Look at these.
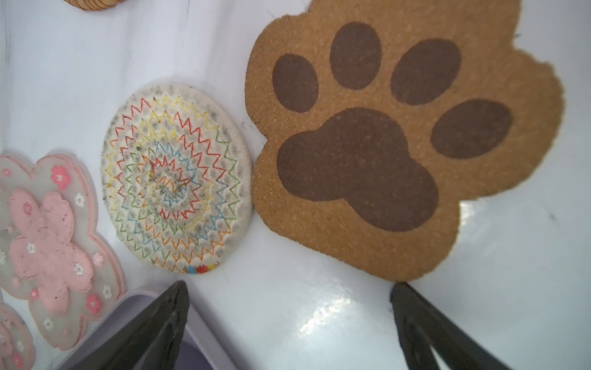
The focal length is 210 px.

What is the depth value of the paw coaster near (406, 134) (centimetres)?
8.4cm
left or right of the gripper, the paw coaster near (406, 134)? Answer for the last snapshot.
Right
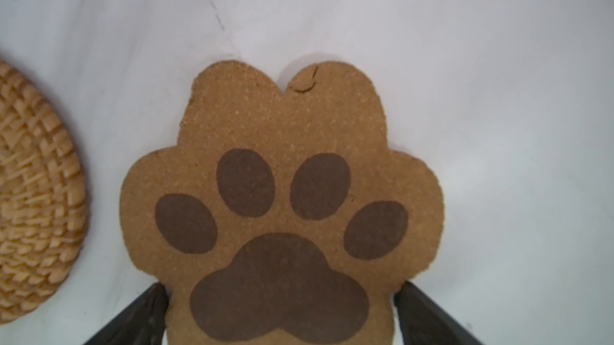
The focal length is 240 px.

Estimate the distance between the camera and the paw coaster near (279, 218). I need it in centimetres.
8.2cm
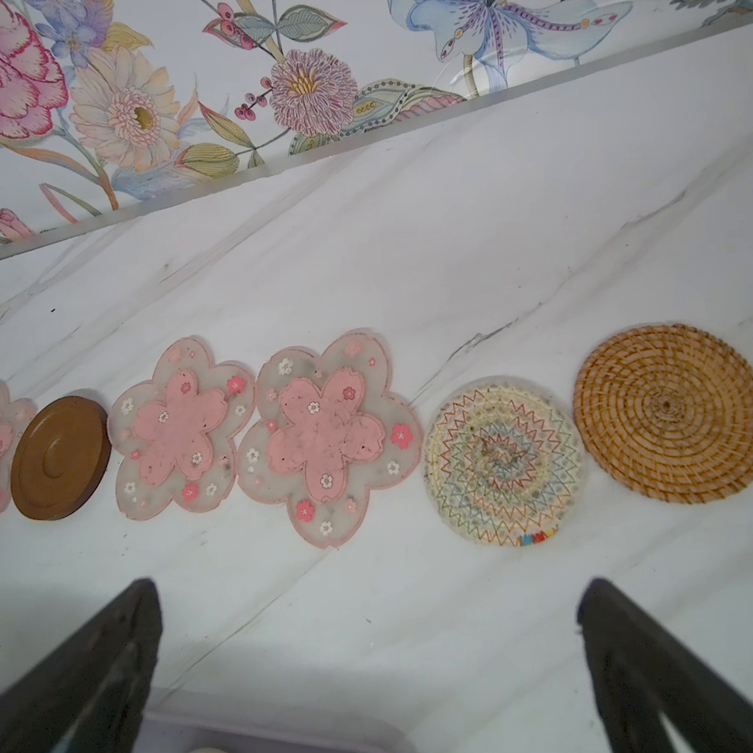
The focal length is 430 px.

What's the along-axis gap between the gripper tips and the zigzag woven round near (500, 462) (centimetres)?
16.5cm
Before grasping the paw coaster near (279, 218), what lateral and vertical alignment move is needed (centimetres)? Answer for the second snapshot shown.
Right: 0.1cm, up: 3.4cm
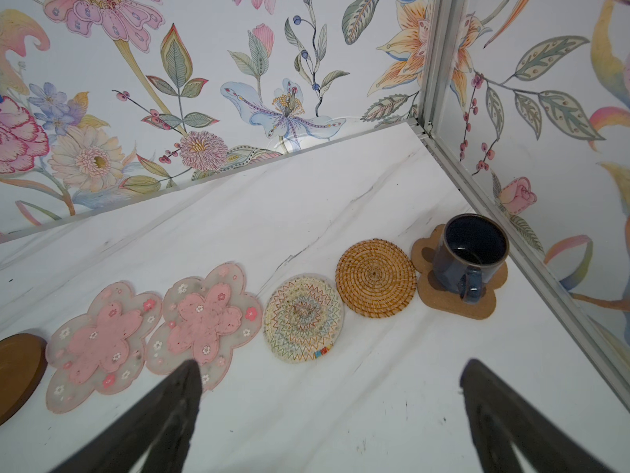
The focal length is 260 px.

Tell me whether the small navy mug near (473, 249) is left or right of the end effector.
Right
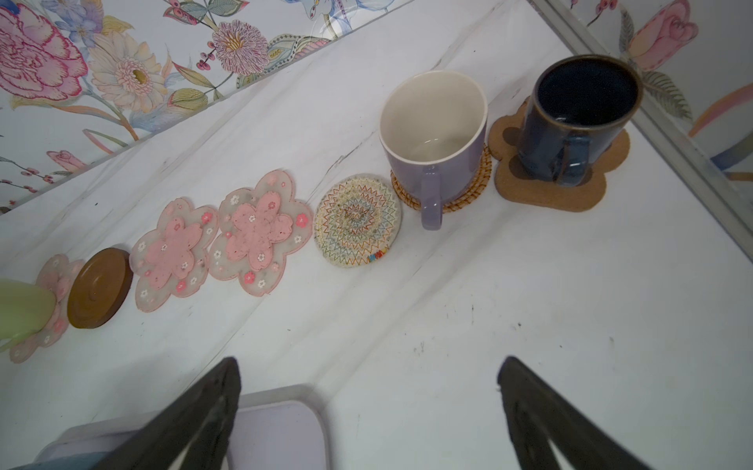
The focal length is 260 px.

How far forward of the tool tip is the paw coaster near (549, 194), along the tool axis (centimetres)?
16.7cm
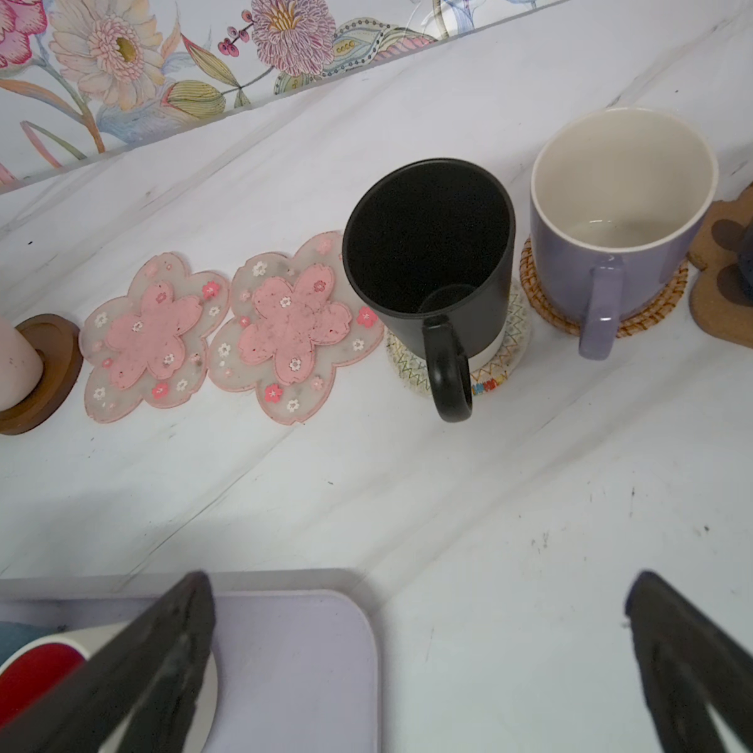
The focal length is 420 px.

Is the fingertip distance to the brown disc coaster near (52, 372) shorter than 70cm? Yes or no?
Yes
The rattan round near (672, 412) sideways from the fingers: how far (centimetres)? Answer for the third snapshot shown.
Right: 19.5cm
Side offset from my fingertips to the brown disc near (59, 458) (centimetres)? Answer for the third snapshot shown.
Left: 28.5cm
